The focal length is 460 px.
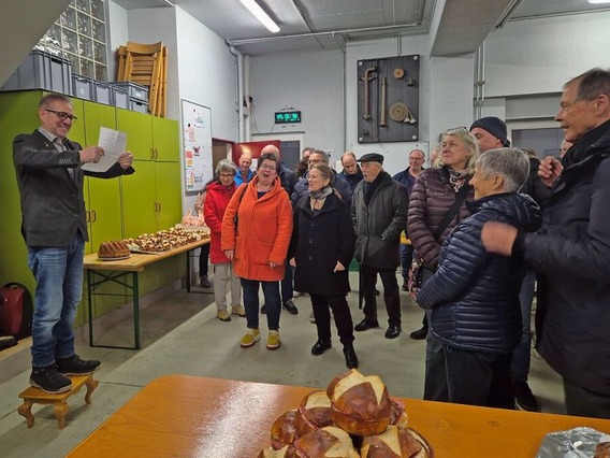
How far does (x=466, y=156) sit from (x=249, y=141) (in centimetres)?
595

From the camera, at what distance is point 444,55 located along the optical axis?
6727 mm

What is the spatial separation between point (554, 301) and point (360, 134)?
20.5 feet

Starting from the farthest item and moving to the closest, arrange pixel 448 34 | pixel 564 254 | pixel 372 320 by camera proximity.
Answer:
pixel 448 34
pixel 372 320
pixel 564 254

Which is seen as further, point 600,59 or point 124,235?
point 600,59

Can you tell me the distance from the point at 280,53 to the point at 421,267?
615 centimetres

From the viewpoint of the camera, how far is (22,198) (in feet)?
8.50

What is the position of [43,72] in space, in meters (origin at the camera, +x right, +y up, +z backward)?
(-2.00, 1.20, -3.48)

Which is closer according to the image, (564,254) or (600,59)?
(564,254)

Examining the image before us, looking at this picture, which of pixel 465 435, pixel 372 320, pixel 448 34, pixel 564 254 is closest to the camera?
pixel 465 435

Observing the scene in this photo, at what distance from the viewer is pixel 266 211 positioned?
3575 millimetres

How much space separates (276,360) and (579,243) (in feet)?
8.57

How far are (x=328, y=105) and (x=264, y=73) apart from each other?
128 centimetres

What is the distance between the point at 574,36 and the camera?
6613 mm

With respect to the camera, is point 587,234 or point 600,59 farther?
point 600,59

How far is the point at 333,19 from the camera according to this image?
6565mm

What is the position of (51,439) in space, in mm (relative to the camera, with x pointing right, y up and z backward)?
(-1364, -1127, -2443)

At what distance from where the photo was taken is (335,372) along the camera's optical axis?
131 inches

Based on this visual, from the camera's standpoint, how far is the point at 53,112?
2537 millimetres

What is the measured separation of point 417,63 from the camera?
7141 mm

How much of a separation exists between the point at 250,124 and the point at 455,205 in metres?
6.04

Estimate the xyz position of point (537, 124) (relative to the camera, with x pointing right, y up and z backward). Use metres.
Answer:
(3.55, 1.60, -7.17)

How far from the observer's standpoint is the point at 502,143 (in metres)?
2.80
